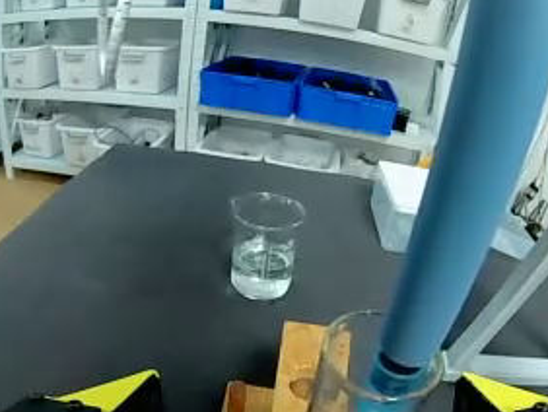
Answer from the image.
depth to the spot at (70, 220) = 455mm.
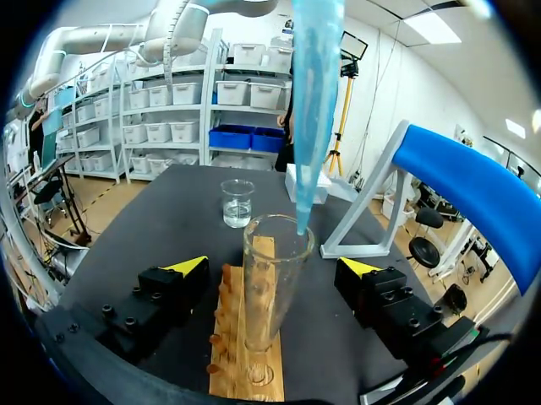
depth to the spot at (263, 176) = 605mm.
